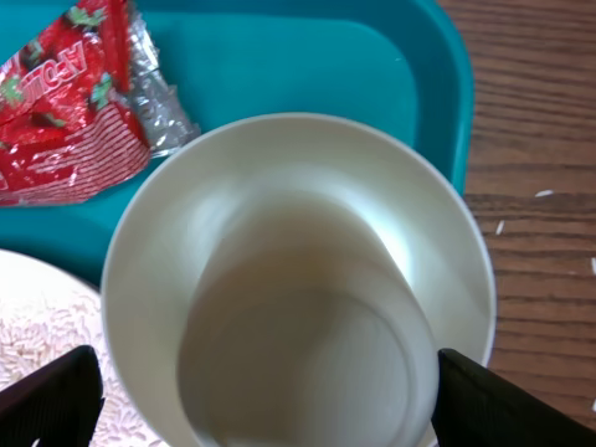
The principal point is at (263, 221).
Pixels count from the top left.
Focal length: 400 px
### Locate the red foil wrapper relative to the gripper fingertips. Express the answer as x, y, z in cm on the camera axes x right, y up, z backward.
-7.8, 6.3, -4.8

